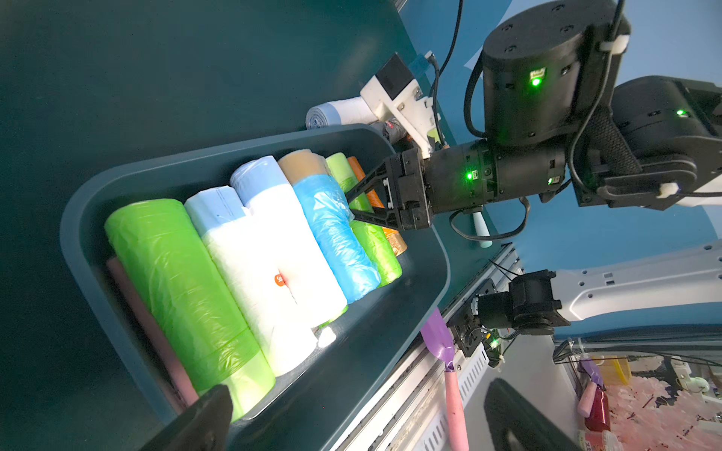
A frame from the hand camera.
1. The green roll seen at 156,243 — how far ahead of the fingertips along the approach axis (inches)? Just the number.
3.1
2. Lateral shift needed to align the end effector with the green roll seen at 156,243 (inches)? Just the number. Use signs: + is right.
-4.9
